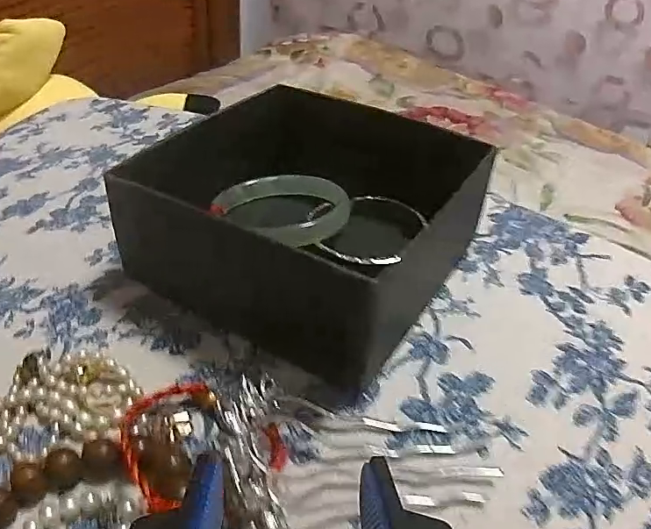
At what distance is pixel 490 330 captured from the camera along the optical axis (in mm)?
232

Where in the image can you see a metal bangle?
[372,236]

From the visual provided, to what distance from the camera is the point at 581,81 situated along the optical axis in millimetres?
1782

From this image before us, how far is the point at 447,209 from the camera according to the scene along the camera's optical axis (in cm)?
20.1

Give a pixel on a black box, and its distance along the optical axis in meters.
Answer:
(294, 267), 0.177 meters

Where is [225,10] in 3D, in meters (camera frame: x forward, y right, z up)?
(1.487, -0.286, 0.773)

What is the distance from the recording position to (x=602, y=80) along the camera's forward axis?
1743 millimetres

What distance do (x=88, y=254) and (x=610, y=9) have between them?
1979 mm

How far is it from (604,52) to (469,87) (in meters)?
0.811

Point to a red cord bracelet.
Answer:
(153, 440)

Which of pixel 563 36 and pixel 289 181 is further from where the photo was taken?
pixel 563 36

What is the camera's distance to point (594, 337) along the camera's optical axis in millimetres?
232

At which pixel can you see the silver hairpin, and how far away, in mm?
(429, 474), 174 mm

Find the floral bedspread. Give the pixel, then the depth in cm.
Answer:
[645, 450], 18.3 cm

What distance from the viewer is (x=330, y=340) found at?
18.6 cm

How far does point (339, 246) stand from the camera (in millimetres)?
263

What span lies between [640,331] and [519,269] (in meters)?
0.071

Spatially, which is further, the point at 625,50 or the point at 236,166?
the point at 625,50

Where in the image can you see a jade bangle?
(282, 198)

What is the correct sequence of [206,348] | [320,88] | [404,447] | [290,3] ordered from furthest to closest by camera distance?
[290,3]
[320,88]
[206,348]
[404,447]

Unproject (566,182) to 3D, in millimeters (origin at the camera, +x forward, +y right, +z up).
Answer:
(990, 474, 174)

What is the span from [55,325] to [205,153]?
0.364 feet

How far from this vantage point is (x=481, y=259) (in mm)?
271
